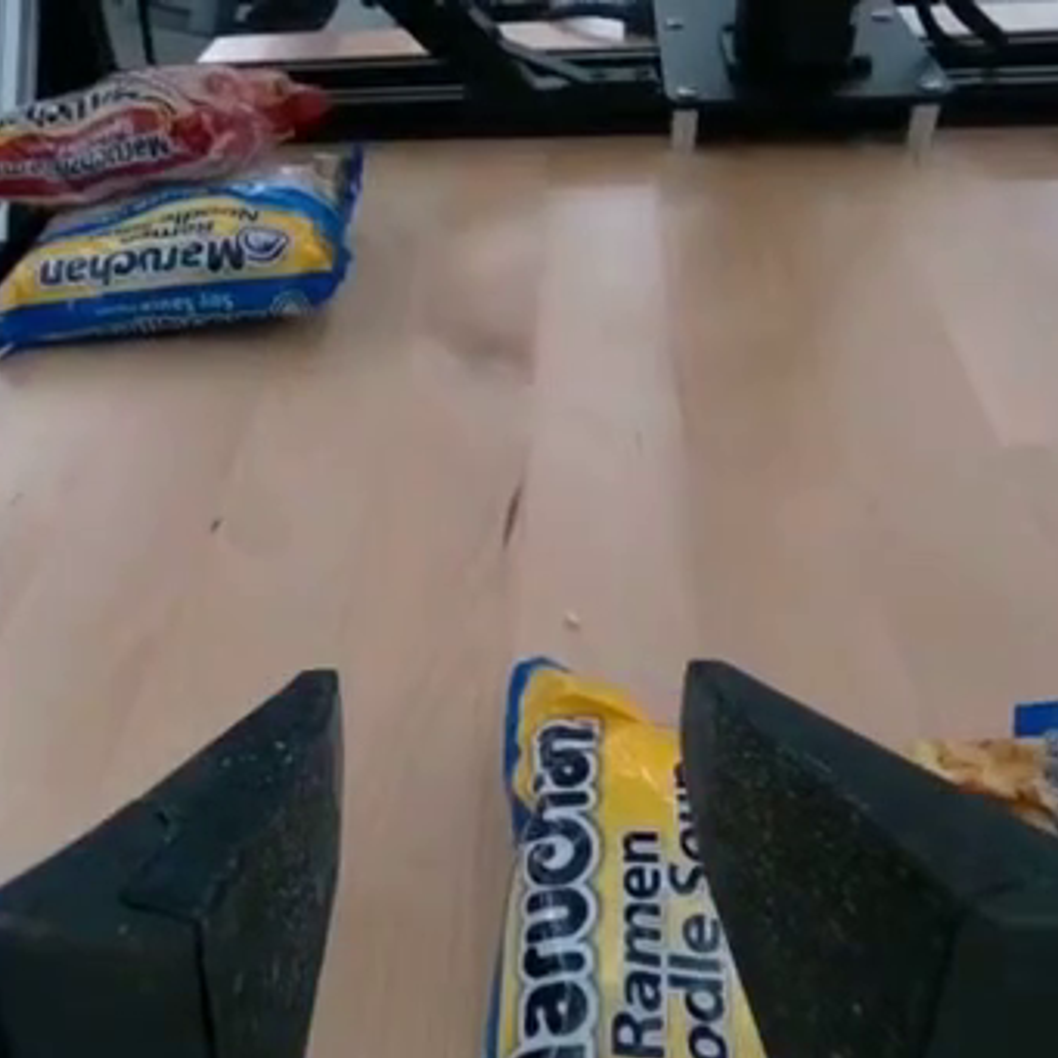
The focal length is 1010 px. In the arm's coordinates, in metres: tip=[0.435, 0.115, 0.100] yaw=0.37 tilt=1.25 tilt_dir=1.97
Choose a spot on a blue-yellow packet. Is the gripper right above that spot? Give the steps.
Blue-yellow packet: pixel (187, 259)
Spot straight below the gripper: (519, 1046)
Offset right in the picture ≈ -0.097 m
Offset up in the picture ≈ 0.278 m
Picture right, in the arm's axes = (cos(yaw), sin(yaw)) = (cos(0.37), sin(0.37)) = (0.932, 0.362)
Picture up, in the arm's axes = (-sin(yaw), cos(yaw)) = (-0.362, 0.932)
Move = offset right · picture right + offset up · picture up = -0.097 · (0.932, 0.362) + 0.278 · (-0.362, 0.932) = (-0.191, 0.224) m
New position = tip + move = (0.435, 0.115) + (-0.191, 0.224) = (0.244, 0.339) m
Distance to move = √((-0.191)² + 0.224²) = 0.294 m
Lined up (within 0.02 m)? 0.294 ≥ 0.02, so no
